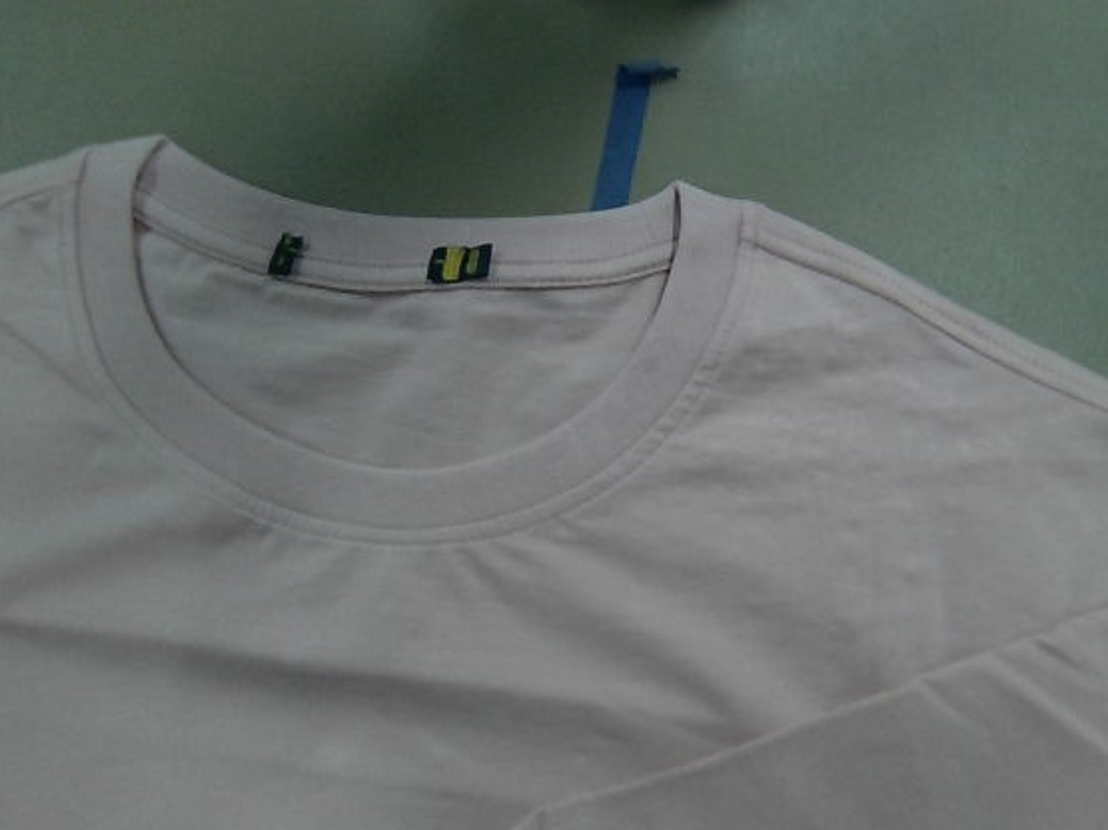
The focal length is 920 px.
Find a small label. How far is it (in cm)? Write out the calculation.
Location: (452, 264)
Opposite edges: (429, 265), (489, 262)
Size in pixels = √((489 - 429)² + (265 - 262)²) = 60 px
Actual size ≈ 1.6 cm
Depth = focal length × actual size / size in pixels = 920 × 1.6 / 60 = 24.5 cm
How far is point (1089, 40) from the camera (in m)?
0.258
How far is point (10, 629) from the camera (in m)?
0.230
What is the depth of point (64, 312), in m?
0.252
